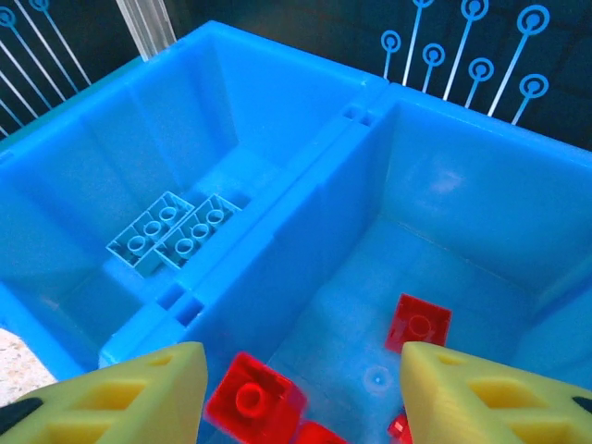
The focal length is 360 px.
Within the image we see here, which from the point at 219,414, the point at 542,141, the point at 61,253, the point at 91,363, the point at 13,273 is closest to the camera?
the point at 219,414

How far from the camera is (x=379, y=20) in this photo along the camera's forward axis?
0.285 m

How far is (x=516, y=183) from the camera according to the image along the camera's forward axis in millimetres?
195

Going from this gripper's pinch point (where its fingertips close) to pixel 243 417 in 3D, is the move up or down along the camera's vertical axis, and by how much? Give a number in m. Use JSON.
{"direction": "down", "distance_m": 0.047}

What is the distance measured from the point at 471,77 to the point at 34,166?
30.1 centimetres

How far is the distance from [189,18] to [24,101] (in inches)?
8.22

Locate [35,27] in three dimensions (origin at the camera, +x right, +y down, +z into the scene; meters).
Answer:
(-0.276, -0.210, 0.379)

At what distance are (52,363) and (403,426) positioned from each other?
0.188m

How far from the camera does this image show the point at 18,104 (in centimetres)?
39.9

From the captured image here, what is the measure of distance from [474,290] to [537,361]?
66 millimetres

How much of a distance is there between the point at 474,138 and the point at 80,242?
265 millimetres

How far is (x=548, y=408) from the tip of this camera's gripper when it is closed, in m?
0.053

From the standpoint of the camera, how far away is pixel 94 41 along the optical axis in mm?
431

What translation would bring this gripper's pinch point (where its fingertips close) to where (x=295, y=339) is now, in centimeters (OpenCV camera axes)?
(-0.3, 4.1, 14.7)

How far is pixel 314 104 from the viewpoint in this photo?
0.249m

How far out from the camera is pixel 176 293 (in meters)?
0.145

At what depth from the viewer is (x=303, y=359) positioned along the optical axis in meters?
0.233

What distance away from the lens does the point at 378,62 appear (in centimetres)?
31.0

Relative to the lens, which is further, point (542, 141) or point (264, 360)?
point (264, 360)

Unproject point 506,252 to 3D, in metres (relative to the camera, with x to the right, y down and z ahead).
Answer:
(0.135, 0.018, 0.233)

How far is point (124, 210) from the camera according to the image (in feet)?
0.905

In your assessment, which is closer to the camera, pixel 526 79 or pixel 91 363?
pixel 91 363

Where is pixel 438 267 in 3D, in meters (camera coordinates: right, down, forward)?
(0.102, 0.030, 0.261)

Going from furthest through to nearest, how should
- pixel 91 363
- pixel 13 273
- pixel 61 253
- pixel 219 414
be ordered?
pixel 61 253
pixel 13 273
pixel 91 363
pixel 219 414

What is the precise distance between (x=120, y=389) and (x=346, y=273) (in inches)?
8.14

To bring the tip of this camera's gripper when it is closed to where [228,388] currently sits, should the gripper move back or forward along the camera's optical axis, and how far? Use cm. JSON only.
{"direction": "forward", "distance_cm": 6.8}

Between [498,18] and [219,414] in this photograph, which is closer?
[219,414]
